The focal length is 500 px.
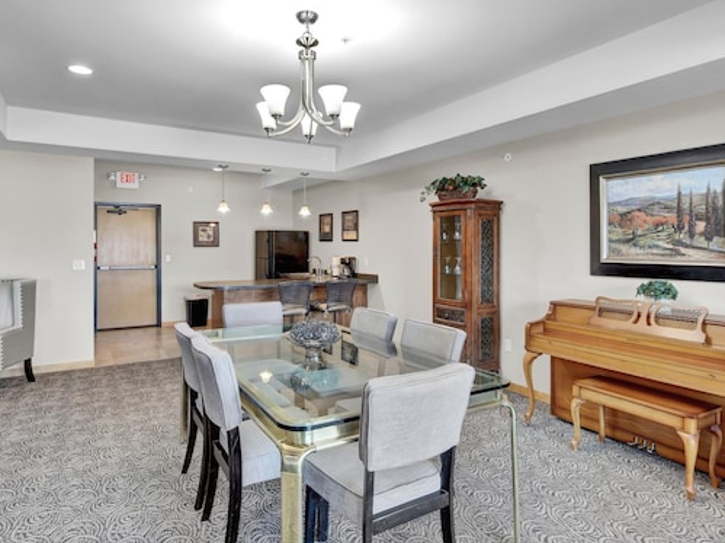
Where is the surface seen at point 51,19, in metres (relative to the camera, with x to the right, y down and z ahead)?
(-1.60, -1.30, 2.55)

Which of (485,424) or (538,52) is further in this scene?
(485,424)

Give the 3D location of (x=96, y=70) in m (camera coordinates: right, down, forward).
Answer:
(-1.74, -1.32, 3.25)

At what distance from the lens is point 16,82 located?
345 centimetres

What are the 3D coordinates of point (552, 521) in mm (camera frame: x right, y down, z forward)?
(925, 1220, 2434)

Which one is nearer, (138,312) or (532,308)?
(532,308)

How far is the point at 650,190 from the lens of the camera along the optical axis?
3487mm

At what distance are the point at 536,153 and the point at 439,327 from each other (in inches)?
89.7

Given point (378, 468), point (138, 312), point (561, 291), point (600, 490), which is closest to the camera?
point (378, 468)

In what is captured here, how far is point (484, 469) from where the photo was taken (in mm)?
2992

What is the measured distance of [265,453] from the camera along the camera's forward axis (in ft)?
6.93

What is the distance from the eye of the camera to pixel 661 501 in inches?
105

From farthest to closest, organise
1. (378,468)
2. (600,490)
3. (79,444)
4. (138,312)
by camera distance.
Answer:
(138,312) → (79,444) → (600,490) → (378,468)

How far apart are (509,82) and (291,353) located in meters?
2.39

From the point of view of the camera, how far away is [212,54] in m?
3.02

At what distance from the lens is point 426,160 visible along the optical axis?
17.1 ft

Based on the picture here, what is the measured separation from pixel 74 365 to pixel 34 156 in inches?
86.3

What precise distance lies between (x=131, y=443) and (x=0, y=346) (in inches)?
71.6

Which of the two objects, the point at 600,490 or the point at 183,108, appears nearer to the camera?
the point at 600,490

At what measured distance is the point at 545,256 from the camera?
13.9 ft

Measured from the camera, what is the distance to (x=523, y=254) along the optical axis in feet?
14.5

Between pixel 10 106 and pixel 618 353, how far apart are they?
488cm

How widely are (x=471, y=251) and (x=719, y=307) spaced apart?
5.97ft
